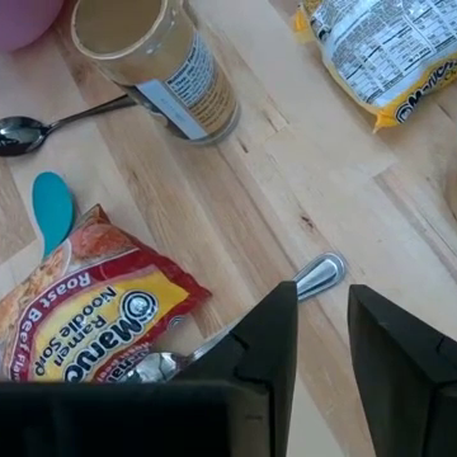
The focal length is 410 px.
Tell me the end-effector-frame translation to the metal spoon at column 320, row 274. 11 mm right, then 64 mm down, then 144 mm forward.
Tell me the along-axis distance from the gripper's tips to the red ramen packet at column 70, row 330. 115 mm.
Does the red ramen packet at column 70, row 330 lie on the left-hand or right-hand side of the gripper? Left.
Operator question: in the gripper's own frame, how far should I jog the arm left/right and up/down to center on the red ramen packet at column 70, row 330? 141 mm left, then 88 mm down.
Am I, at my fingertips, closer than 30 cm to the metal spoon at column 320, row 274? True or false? True.
